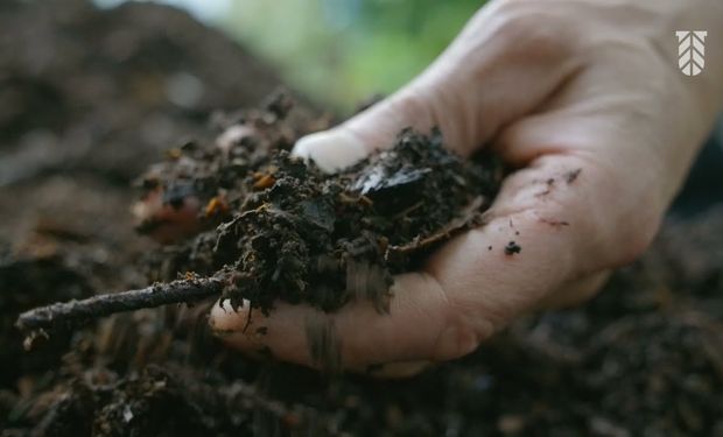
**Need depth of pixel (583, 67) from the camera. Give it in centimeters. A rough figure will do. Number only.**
28

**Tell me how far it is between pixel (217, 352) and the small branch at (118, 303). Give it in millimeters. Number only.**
55

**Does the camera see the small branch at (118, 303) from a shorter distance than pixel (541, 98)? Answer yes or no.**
Yes.

